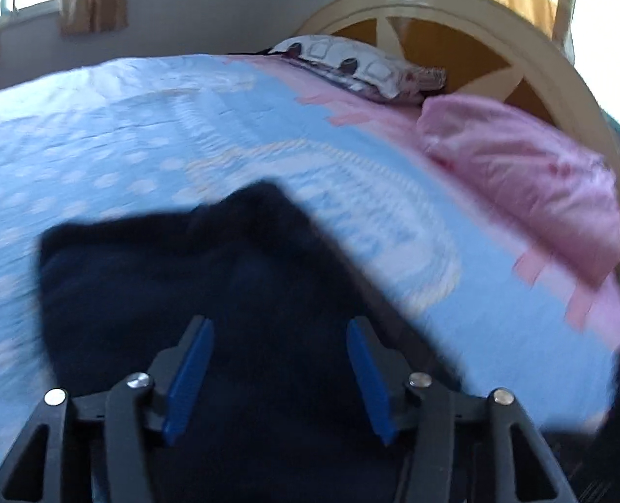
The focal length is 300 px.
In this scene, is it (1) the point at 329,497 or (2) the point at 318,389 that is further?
(2) the point at 318,389

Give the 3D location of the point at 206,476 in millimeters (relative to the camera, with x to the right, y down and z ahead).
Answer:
(-54, 128, 126)

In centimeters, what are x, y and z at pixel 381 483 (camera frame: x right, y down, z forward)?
(4.8, 14.2, 13.9)

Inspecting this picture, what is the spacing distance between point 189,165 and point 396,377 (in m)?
0.370

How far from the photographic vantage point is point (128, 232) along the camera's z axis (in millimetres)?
225

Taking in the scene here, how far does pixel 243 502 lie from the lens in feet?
0.390

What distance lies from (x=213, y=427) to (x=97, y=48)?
1964 mm

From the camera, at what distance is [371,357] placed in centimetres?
9.0

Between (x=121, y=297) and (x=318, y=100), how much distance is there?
2.166ft

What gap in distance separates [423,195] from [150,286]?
41.4 cm

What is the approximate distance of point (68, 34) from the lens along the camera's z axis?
88.7 centimetres

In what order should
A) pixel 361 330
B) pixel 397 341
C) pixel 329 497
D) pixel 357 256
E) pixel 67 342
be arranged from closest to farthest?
1. pixel 361 330
2. pixel 329 497
3. pixel 67 342
4. pixel 397 341
5. pixel 357 256

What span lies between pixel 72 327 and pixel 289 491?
0.181 m

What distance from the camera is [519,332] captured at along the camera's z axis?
28.8cm

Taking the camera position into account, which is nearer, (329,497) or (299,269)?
(329,497)

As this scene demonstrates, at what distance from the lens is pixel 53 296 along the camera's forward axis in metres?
0.167

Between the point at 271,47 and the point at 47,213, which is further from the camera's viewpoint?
the point at 271,47

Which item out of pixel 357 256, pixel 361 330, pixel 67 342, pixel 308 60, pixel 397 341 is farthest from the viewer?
pixel 308 60

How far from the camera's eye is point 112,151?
346 millimetres

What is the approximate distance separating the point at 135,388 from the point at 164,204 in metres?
0.277

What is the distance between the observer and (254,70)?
79.9 cm

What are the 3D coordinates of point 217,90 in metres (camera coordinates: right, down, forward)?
(-0.203, -0.371, 0.593)

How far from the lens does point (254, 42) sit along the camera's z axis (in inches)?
67.58
